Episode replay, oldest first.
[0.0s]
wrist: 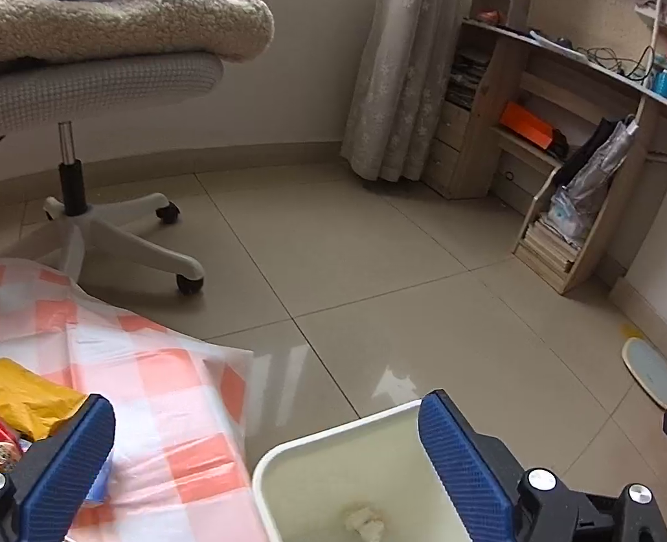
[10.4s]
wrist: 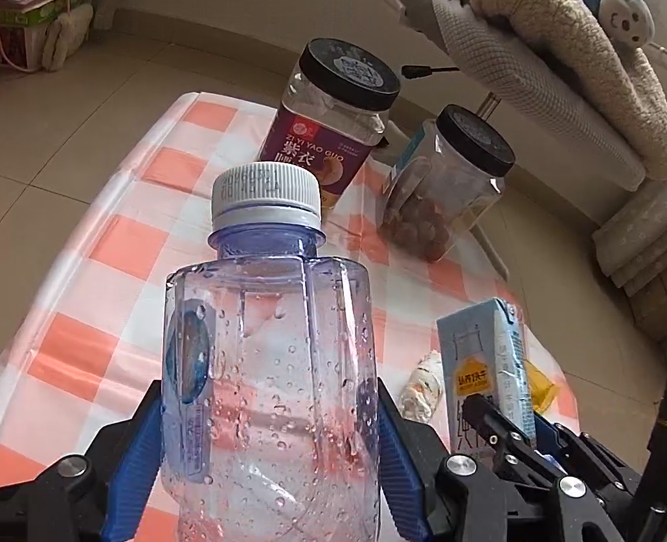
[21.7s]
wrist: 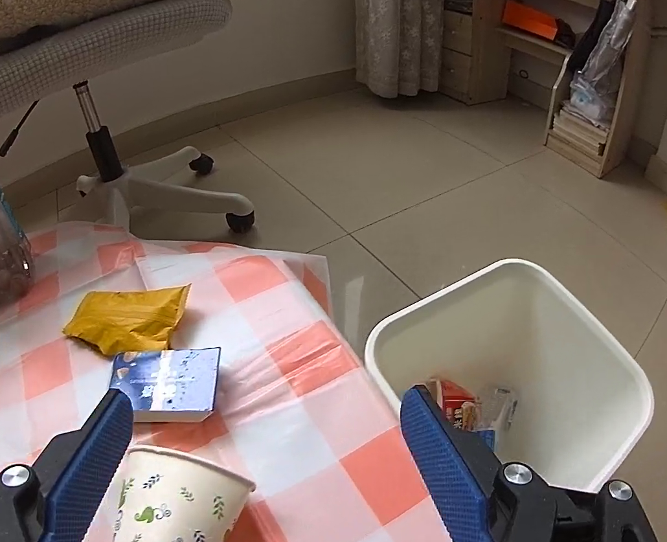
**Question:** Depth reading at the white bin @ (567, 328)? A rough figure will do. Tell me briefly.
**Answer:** It's 36 centimeters away.

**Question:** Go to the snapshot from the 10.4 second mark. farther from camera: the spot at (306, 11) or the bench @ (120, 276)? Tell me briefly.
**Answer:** It's the spot at (306, 11).

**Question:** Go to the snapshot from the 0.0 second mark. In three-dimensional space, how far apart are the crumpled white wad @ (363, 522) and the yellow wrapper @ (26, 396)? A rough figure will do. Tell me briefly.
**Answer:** About 45 centimeters.

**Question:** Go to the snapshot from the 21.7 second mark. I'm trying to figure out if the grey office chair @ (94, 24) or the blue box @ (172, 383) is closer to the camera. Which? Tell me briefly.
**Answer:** It looks like the blue box is nearer.

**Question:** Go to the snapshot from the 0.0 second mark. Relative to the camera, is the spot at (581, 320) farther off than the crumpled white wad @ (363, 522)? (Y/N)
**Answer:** Y

